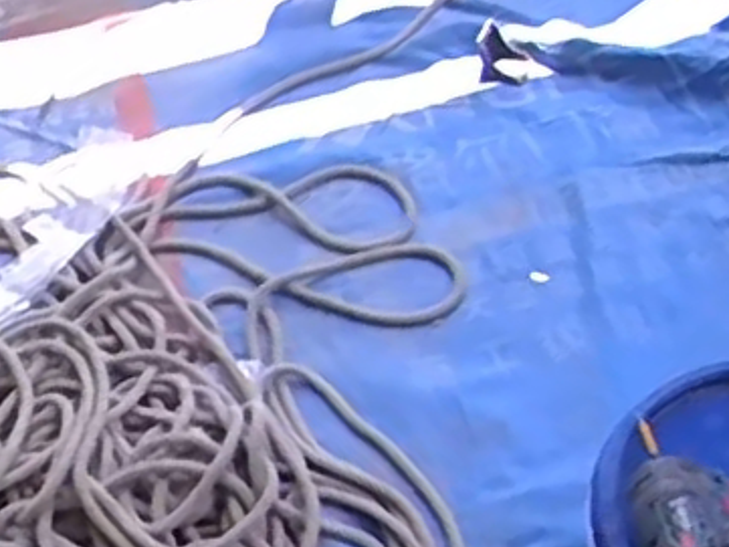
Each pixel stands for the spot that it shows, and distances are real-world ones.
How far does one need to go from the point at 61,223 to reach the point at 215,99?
255mm

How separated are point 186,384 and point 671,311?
1.679 feet

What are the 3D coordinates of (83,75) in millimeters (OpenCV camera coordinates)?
(-375, -265, 1586)

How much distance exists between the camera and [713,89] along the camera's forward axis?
137.9cm

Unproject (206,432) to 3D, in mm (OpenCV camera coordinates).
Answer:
(-153, 156, 1144)

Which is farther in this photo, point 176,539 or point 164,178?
point 164,178

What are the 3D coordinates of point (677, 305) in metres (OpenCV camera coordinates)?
(0.330, 0.034, 1.197)

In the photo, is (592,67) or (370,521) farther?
(592,67)

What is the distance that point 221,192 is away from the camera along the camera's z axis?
141.3cm

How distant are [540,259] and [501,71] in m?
0.325

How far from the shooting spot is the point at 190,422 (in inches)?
45.97

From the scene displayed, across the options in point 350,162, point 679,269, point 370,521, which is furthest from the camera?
point 350,162

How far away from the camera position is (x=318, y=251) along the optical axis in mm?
1351

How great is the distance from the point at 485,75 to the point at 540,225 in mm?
286

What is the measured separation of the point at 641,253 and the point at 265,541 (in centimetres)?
52.0

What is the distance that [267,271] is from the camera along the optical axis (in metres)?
1.354

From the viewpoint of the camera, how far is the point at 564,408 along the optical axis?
115.1cm

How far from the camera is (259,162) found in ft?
4.718

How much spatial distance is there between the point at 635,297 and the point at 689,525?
513mm

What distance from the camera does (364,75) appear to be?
1.536 meters

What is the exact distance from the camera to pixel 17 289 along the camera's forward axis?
134.3cm

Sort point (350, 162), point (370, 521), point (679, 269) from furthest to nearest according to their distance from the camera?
point (350, 162) → point (679, 269) → point (370, 521)

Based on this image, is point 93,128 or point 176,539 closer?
point 176,539
